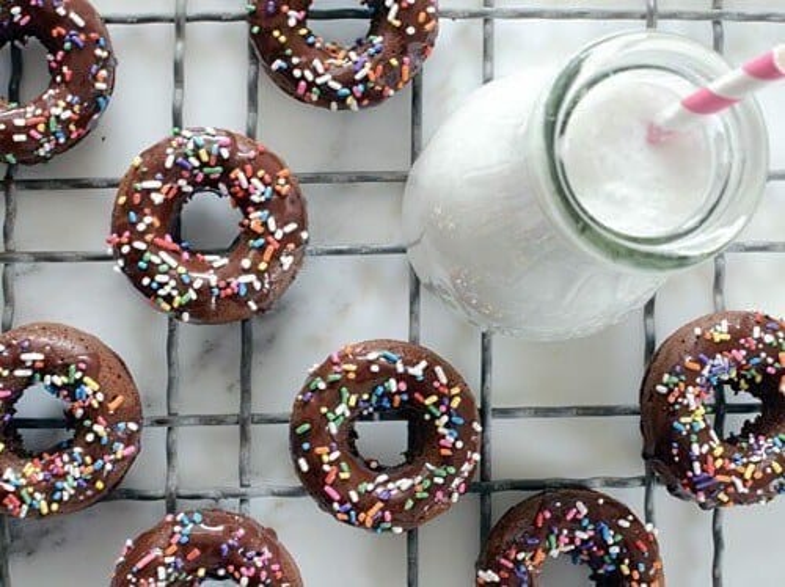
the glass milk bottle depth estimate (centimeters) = 46
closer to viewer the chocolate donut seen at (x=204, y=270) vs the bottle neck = bottle neck
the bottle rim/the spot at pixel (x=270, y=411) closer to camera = bottle rim
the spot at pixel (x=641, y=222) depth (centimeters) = 46
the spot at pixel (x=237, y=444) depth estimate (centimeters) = 59
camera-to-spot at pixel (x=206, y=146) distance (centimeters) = 57
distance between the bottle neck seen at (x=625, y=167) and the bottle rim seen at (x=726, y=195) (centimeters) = 3
